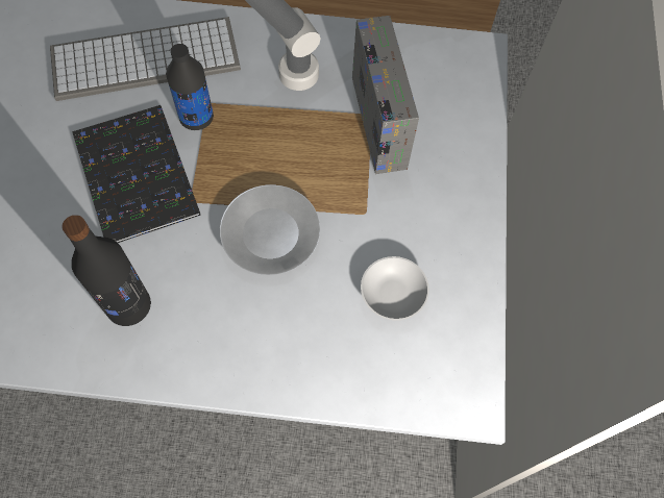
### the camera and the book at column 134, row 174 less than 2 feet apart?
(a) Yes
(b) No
(b)

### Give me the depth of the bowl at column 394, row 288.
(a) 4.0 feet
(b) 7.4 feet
(a)

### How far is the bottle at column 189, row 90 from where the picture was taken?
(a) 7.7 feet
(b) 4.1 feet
(b)

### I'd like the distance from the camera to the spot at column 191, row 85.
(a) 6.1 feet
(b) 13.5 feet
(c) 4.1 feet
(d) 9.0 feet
(c)

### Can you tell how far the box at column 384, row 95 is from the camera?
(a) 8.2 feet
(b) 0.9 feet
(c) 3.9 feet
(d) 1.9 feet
(c)

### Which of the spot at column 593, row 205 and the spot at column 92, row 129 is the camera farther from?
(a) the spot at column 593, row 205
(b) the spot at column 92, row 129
(b)

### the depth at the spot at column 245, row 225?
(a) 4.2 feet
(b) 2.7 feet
(a)

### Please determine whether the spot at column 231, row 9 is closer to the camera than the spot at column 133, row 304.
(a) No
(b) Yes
(a)

